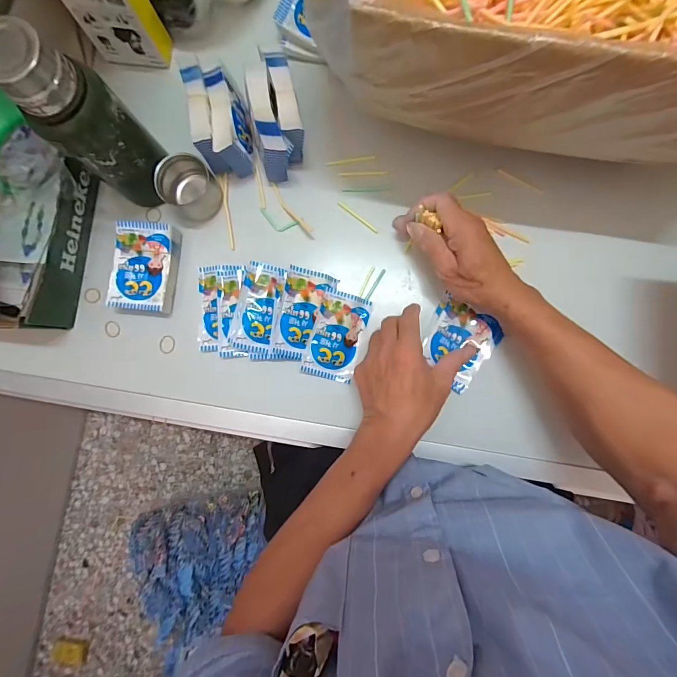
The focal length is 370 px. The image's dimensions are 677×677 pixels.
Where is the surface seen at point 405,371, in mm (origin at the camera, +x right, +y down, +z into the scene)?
(64, 32, 358)

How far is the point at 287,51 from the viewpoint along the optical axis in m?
0.465

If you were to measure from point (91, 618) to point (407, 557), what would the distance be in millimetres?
1315

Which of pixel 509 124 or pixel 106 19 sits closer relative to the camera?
pixel 509 124

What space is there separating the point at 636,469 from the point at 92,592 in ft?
4.603

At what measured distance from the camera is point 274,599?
326 millimetres

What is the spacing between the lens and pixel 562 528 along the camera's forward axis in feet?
0.863

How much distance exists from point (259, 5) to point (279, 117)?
0.687ft

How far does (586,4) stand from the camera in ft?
0.933

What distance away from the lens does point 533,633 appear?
0.187 m

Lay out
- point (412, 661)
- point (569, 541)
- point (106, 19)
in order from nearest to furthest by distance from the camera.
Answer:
point (412, 661) → point (569, 541) → point (106, 19)

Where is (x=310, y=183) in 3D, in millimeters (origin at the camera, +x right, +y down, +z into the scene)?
(-37, -202, 484)

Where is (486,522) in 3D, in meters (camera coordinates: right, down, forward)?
(0.114, 0.141, 0.285)

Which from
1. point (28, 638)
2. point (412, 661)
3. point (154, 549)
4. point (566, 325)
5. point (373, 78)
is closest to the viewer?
point (412, 661)

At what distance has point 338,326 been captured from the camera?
0.439 metres

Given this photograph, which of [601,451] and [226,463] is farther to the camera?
[226,463]

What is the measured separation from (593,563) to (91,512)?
1.299 metres

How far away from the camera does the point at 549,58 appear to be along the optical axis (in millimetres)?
253

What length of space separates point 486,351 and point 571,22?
0.300m

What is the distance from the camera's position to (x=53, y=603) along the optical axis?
3.556 ft

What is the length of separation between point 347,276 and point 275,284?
5.44 inches

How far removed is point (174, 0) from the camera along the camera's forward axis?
43.7 cm
